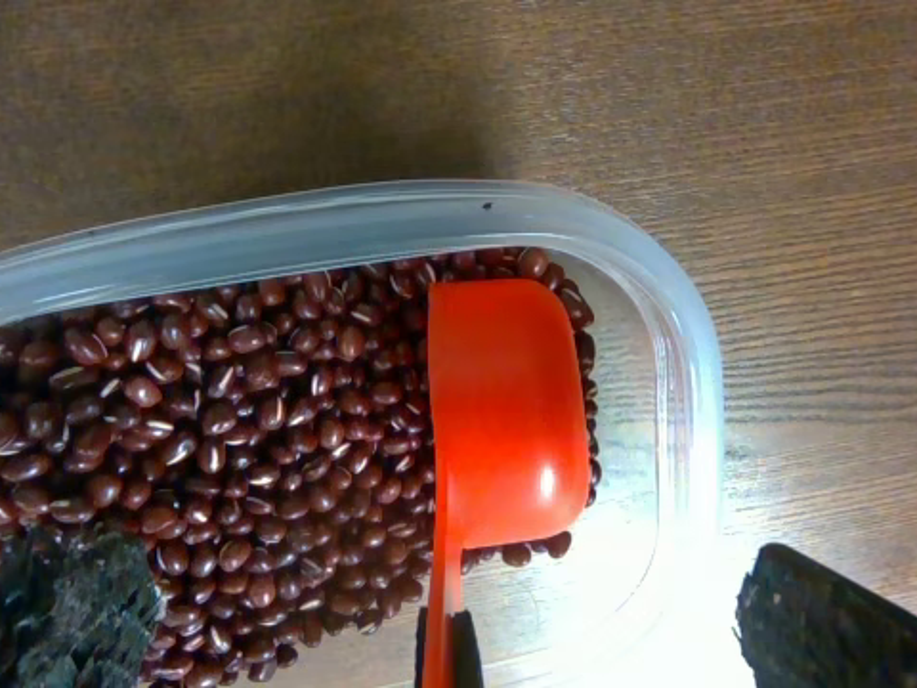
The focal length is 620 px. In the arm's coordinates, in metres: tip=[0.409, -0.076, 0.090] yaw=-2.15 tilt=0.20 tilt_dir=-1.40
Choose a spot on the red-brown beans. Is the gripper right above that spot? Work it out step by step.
Red-brown beans: at (234, 461)
Where the gripper would land: (423, 427)
Error right in the image ≈ -0.042 m
Error up in the image ≈ -0.004 m
Image right, in the arm's axes = (cos(yaw), sin(yaw)) = (cos(-2.15), sin(-2.15)) = (-0.547, -0.837)
Image up, in the arm's axes = (-sin(yaw), cos(yaw)) = (0.837, -0.547)
Move = error right · image right + error up · image up = -0.042 · (-0.547, -0.837) + (-0.004) · (0.837, -0.547) = (0.020, 0.037) m
New position = tip + move = (0.409, -0.076) + (0.020, 0.037) = (0.429, -0.039) m
Length of the move = √(0.020² + 0.037²) = 0.042 m
Lined up (within 0.02 m)? 0.042 ≥ 0.02, so no
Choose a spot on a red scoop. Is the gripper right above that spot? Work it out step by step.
Red scoop: at (509, 421)
Where the gripper would land: (423, 427)
Error right in the image ≈ 0.015 m
Error up in the image ≈ 0.011 m
Image right, in the arm's axes = (cos(yaw), sin(yaw)) = (cos(-2.15), sin(-2.15)) = (-0.547, -0.837)
Image up, in the arm's axes = (-sin(yaw), cos(yaw)) = (0.837, -0.547)
Move = error right · image right + error up · image up = 0.015 · (-0.547, -0.837) + 0.011 · (0.837, -0.547) = (0.001, -0.019) m
New position = tip + move = (0.409, -0.076) + (0.001, -0.019) = (0.410, -0.095) m
Length of the move = √(0.001² + (-0.019)²) = 0.019 m
Lined up (within 0.02 m)? 0.019 < 0.02, so yes
